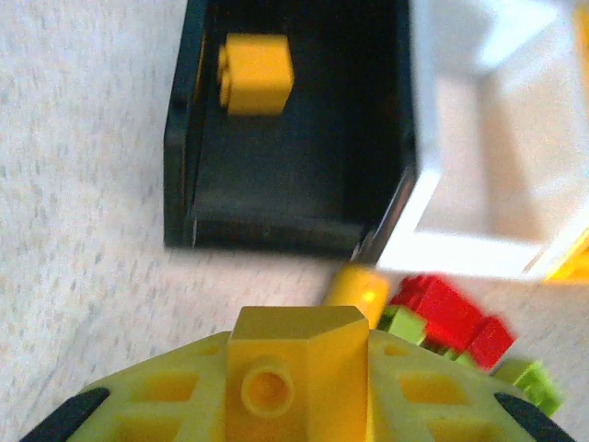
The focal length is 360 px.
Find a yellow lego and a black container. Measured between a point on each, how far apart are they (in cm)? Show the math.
Yellow lego: at (254, 71), depth ≈ 21.8 cm
Black container: at (316, 179), depth ≈ 24.5 cm
Difference in the image plane ≈ 7.4 cm
Depth difference = 24.5 - 21.8 = 2.7 cm
Distance = √(difference in the image plane² + depth difference²) = √(7.4² + 2.7²) = 7.9 cm
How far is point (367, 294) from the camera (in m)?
0.206
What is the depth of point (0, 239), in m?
0.194
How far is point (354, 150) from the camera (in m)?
0.238
